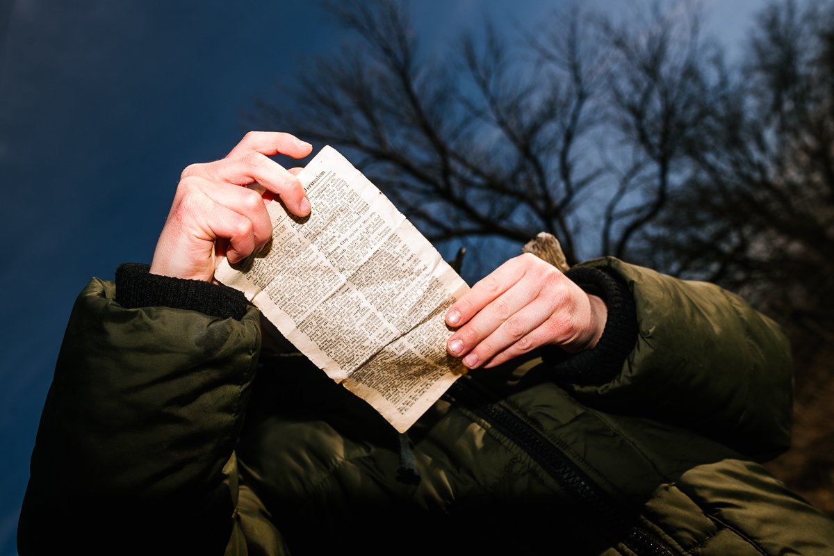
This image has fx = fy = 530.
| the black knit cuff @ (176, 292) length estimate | 0.09 m. |
